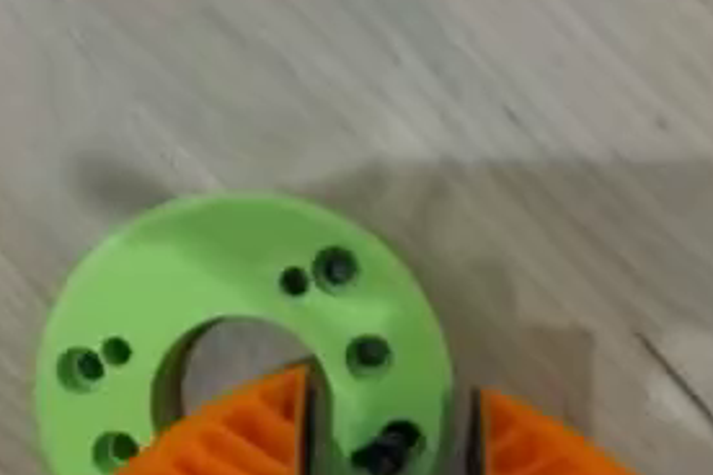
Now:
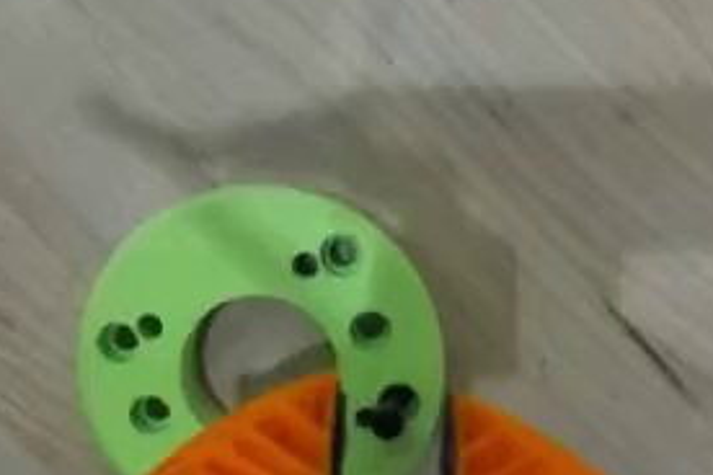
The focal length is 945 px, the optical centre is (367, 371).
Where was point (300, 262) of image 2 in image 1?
[290, 278]
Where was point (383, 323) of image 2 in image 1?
[383, 350]
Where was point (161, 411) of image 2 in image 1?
[129, 450]
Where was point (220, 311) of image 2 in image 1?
[199, 336]
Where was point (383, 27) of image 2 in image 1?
[391, 23]
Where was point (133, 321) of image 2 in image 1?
[98, 346]
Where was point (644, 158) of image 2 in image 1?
[685, 174]
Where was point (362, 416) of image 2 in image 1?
[359, 457]
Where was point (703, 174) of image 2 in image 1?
out of view
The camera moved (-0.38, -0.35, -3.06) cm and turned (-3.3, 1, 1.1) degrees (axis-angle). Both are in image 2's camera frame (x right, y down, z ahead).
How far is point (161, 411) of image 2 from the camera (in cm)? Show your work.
Same point in image 1: (129, 450)
Lens distortion: small
With the camera's turn undone = (129, 450) rotated by (3.3, -1, -1.1) degrees = (113, 400)
Shift in x = 113 - 161 = -48 px
Pixels from centre = 113 - 367 = -254 px
Depth = (focal length * move right - pixels from centre * move ahead) / shift = (945 * (-0.38) - (-254) * (-3.06)) / (-48) = (-359.1 - 777.24) / (-48) = -1136.34 / (-48) = 23.7 cm
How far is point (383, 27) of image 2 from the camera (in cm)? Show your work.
Same point in image 1: (391, 23)
Lens distortion: small
With the camera's turn undone = (391, 23) rotated by (3.3, -1, -1.1) degrees = (367, -40)
Shift in y = -40 - 27 = -67 px
Pixels from centre = -40 - 371 = -411 px
Depth = (focal length * move down - pixels from centre * move ahead) / shift = (945 * (-0.35) - (-411) * (-3.06)) / (-67) = (-330.75 - 1257.66) / (-67) = -1588.41 / (-67) = 23.7 cm
